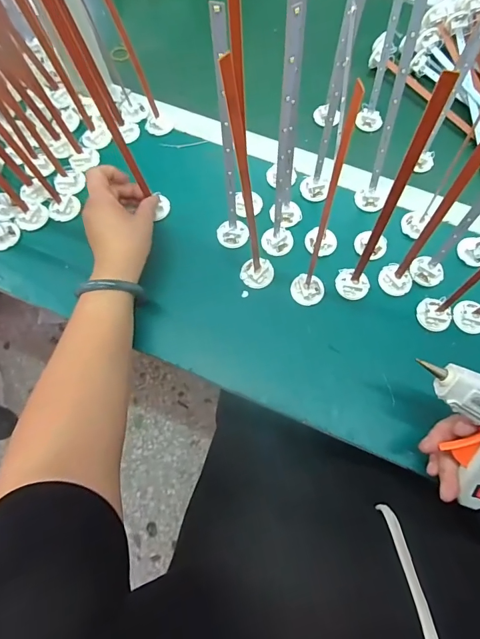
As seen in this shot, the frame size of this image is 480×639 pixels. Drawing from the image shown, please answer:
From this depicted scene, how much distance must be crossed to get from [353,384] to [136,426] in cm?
84.5

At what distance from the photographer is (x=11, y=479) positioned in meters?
0.32

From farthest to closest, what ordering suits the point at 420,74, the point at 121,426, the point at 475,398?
the point at 420,74, the point at 121,426, the point at 475,398

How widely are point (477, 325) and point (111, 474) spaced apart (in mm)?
403

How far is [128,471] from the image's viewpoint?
1119 millimetres

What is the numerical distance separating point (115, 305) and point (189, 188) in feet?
0.65

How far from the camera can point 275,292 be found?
47.7cm

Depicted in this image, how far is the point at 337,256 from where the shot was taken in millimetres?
481

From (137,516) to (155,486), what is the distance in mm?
78

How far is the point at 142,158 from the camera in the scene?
1.778 ft

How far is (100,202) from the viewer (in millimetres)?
437

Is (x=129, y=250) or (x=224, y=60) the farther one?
(x=129, y=250)

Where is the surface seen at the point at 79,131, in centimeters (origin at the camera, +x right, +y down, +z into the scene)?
(-22.0, -26.4, 55.5)

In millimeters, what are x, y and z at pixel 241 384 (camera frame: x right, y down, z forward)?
(4, 67, 453)

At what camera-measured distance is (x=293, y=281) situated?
18.53 inches

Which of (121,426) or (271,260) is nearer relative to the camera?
(121,426)

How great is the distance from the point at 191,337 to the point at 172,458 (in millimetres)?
728

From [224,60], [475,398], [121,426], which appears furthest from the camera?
[121,426]

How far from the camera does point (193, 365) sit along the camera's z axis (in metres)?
0.46

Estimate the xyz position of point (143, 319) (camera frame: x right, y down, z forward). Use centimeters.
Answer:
(-10.5, -0.4, 46.3)

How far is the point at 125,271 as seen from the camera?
1.425 ft

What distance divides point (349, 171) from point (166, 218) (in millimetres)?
253

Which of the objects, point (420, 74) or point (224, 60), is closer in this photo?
point (224, 60)
